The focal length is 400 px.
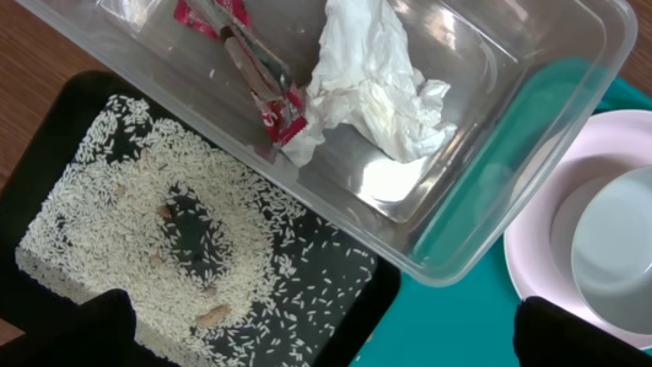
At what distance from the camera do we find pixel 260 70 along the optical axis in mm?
247

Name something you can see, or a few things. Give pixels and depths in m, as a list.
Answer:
- red wrapper [281, 118]: 0.273 m
- shallow black tray [6, 220]: 0.304 m
- crumpled white napkin [376, 85]: 0.261 m

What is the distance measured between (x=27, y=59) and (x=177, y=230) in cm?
17.4

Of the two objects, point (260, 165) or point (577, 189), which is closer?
point (260, 165)

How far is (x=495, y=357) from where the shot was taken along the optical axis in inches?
13.06

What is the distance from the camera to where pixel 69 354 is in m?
0.073

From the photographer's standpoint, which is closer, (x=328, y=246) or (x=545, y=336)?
(x=545, y=336)

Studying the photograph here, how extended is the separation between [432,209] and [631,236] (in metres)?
0.162

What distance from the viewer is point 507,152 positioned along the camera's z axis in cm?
28.1

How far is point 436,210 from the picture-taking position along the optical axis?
310mm

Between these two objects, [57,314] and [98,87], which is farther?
[57,314]

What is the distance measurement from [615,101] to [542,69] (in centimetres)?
7.0

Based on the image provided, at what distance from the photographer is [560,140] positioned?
210 millimetres

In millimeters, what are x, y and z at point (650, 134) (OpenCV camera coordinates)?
(250, -38, 302)

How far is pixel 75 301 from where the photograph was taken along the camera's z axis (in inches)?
12.66

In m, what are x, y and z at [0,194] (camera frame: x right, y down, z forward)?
(-0.237, 0.008, 0.288)

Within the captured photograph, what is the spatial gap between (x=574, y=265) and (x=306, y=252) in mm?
197

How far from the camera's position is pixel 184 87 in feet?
0.957
